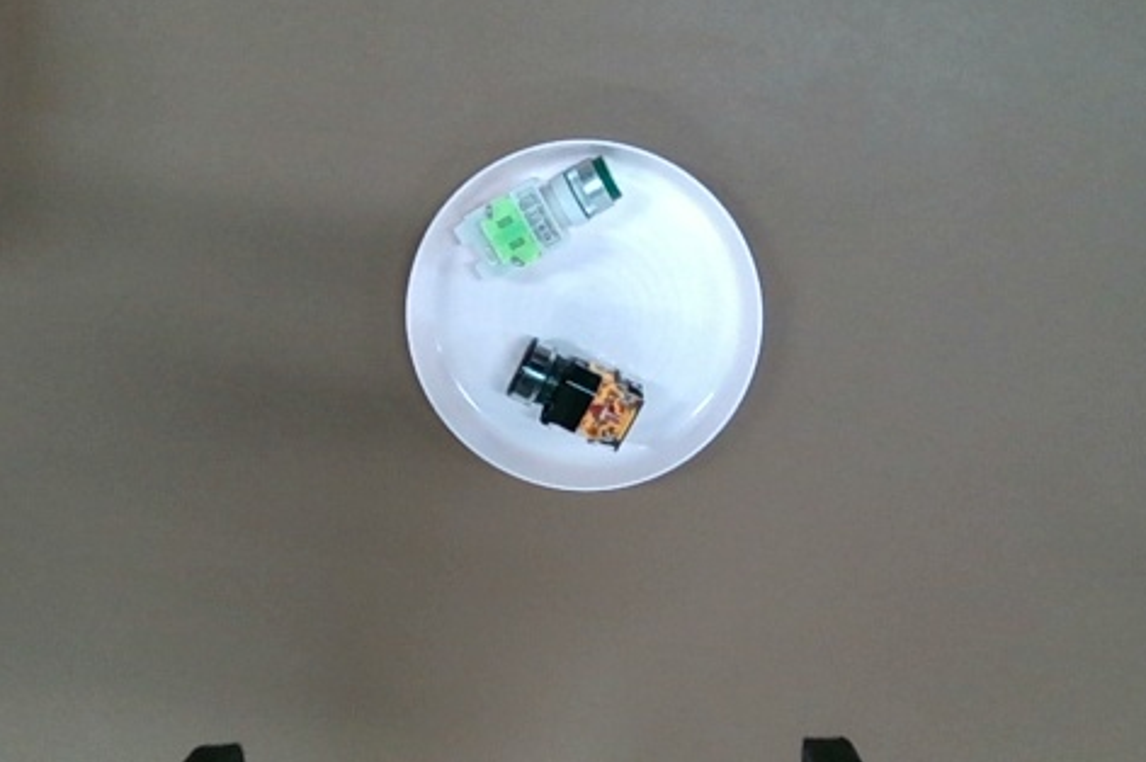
**Question:** Is the plate small enough across to fit a 40 centimetres opening?
1: Yes
2: No
**Answer:** 1

